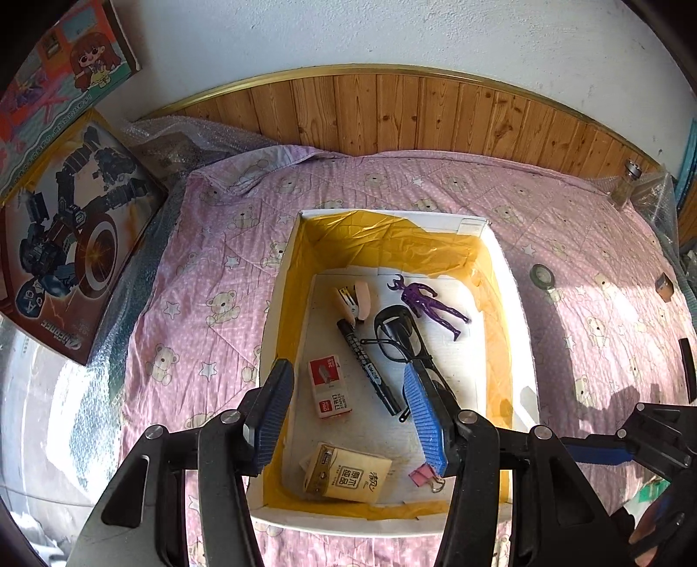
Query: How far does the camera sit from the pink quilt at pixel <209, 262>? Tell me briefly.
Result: Depth: 403 millimetres.
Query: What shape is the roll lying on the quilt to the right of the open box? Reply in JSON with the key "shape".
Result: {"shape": "round"}
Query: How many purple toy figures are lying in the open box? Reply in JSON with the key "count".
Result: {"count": 1}
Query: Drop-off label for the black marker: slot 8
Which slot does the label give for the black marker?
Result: Slot 8
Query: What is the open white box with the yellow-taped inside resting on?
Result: The open box is resting on a pink quilt patterned with teddy bears.
